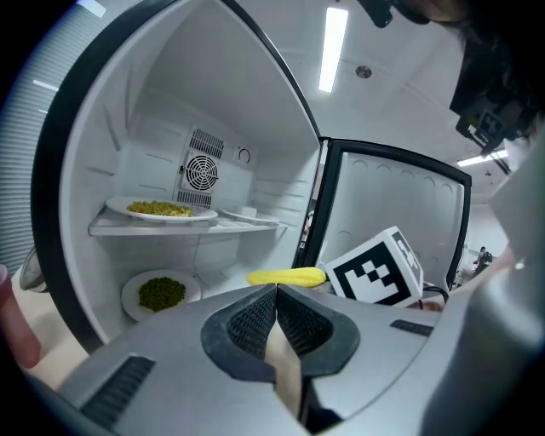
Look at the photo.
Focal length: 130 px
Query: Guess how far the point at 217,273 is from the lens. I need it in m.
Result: approx. 0.311 meters
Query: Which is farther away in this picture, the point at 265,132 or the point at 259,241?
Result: the point at 259,241
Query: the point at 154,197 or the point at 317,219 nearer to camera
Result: the point at 154,197
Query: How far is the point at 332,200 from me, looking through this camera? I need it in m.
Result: approx. 0.284 meters
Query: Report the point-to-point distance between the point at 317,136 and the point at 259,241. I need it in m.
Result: approx. 0.331 meters
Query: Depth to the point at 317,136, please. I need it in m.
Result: approx. 0.277 meters
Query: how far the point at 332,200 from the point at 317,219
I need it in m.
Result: approx. 0.058 meters
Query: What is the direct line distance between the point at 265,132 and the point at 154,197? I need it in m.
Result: approx. 0.293 meters
